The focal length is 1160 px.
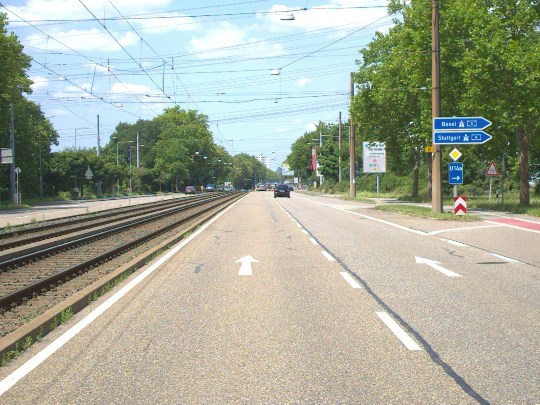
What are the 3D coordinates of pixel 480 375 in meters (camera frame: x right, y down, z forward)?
(1.68, 1.38, 9.24)

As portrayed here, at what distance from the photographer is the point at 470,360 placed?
33.0ft

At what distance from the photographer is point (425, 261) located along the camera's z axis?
73.1ft

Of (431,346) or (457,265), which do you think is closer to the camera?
(431,346)

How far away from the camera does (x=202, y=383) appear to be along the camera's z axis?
28.5 ft

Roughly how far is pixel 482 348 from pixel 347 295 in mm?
4824

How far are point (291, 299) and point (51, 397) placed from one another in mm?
7158

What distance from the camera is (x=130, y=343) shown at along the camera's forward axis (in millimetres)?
10957

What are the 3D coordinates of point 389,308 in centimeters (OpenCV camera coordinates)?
(146, 127, 1404)

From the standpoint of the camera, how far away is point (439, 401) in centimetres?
812

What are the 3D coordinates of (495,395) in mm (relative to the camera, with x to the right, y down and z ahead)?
(1637, 1390, 8389)

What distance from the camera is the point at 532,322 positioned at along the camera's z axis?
1288 centimetres

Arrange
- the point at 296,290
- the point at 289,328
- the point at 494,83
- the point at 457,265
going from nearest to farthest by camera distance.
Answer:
the point at 289,328, the point at 296,290, the point at 457,265, the point at 494,83

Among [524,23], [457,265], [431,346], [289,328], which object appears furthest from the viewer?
[524,23]

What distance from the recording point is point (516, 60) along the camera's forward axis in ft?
167

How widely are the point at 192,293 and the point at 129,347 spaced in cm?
507

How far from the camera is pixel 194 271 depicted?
1919 centimetres

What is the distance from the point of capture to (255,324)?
12356mm

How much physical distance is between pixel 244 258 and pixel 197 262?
1.38m

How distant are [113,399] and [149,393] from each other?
35 centimetres

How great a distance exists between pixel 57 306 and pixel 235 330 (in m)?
2.97

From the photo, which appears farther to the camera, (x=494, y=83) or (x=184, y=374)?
(x=494, y=83)

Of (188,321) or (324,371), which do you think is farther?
(188,321)
